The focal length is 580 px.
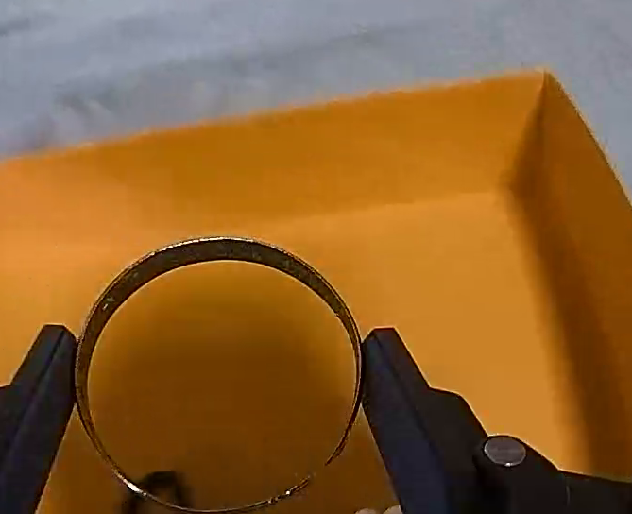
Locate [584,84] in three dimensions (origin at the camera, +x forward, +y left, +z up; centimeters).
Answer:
(28.4, -15.0, 8.8)

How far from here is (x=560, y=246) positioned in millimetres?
214

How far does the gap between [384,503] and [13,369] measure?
16.7 centimetres

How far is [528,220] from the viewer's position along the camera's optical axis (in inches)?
9.17

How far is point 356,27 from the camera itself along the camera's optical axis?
363 millimetres

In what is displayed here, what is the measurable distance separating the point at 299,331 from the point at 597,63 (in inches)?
8.98

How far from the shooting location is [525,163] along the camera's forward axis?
23.3 centimetres

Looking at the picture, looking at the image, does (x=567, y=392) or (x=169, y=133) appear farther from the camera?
(x=169, y=133)

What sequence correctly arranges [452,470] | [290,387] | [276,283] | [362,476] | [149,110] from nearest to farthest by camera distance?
[452,470], [362,476], [290,387], [276,283], [149,110]

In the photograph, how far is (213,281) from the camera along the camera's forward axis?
0.238m

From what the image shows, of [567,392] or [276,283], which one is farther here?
[276,283]

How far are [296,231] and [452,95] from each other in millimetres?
90

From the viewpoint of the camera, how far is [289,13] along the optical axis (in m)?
0.395

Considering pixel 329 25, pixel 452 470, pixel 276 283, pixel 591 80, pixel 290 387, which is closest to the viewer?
pixel 452 470

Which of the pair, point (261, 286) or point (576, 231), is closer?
point (576, 231)

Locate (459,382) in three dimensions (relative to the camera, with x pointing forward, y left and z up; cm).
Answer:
(19.7, -5.1, -4.4)

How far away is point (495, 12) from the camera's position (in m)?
0.347

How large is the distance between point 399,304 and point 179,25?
0.308 metres

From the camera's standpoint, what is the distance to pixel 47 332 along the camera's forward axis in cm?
10.7

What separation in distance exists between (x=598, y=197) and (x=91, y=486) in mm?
202

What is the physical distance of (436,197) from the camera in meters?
0.249

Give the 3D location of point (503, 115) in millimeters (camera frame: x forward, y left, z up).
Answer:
(216, -75, 53)

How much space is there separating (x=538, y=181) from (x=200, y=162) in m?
0.141
